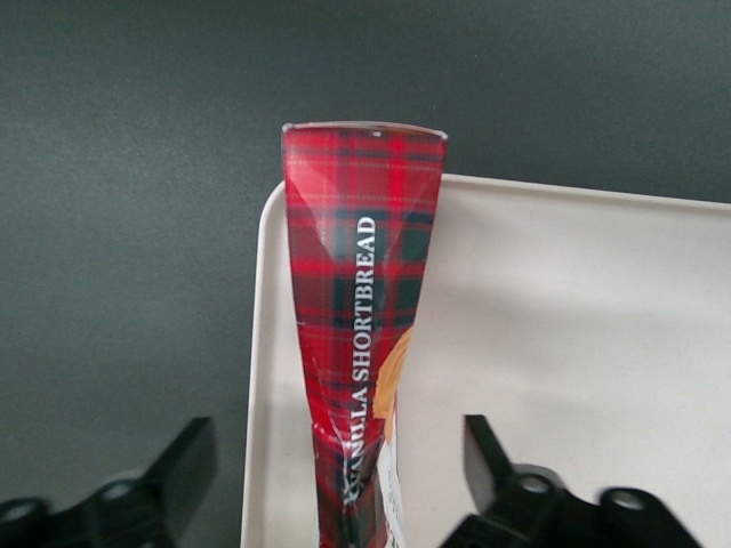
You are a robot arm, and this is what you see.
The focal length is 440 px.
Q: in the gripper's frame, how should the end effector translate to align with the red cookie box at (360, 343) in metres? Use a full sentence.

Pointing the fingers straight at the red cookie box at (360, 343) calls for a shift of 0.010 metres to the right and 0.045 metres up.

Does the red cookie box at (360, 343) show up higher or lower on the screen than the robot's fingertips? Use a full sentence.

The red cookie box at (360, 343) is higher in the photo.

